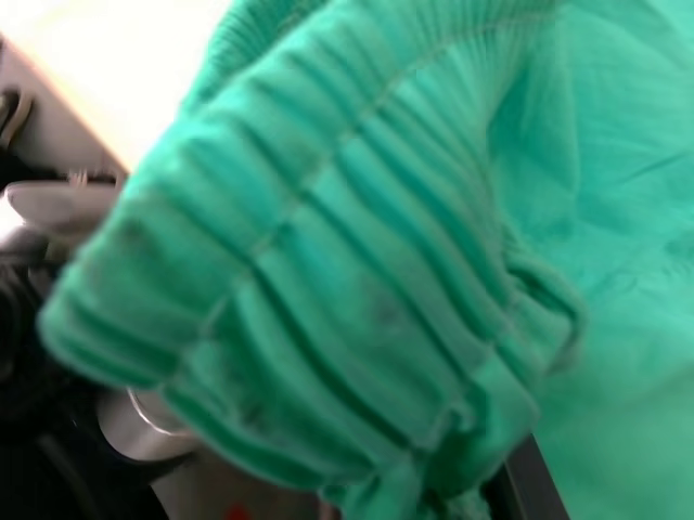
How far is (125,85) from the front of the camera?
0.280 metres

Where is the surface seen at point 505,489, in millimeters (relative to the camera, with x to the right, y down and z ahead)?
(24, 33, 61)

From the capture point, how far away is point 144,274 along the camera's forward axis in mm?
40

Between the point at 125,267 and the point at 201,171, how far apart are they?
13mm

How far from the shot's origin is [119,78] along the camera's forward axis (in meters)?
0.281

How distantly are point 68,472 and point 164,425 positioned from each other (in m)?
0.091

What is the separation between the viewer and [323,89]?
5.8 cm

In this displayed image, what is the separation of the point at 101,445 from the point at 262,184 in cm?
40.7

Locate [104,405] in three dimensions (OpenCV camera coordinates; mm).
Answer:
(-206, 127, 367)

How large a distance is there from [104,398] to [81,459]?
0.051 m

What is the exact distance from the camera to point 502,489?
0.201 feet

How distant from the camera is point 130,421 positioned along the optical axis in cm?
35.2

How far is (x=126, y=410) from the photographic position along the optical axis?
1.163 feet

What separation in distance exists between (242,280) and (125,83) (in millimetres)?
296

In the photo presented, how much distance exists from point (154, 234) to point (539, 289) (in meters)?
0.053

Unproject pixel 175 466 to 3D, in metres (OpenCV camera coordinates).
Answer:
(-0.149, 0.185, 0.378)

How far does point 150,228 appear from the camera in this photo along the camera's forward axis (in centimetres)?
4.0

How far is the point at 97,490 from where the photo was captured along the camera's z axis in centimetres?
35.0
